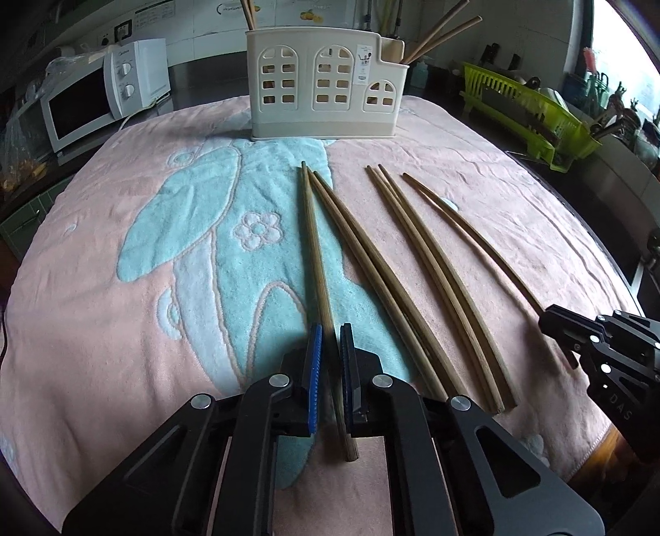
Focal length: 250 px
### Which has more distance from the camera: the spot at pixel (309, 439) or the spot at pixel (364, 230)?
spot at pixel (364, 230)

### Which of the two, the spot at pixel (505, 112) or the spot at pixel (340, 474), is further from the camera?
spot at pixel (505, 112)

### When you look at this photo, can you tell me which of the two, the spot at pixel (446, 326) or the spot at pixel (359, 145), is positioned farther away from the camera that took it?
spot at pixel (359, 145)

### Estimate the camera's range to the spot at pixel (420, 189). (Unit: centimeters)
23

### Please determine how far apart the spot at pixel (446, 326) and the spot at pixel (340, 474) are. (Unit: centimeters)
10

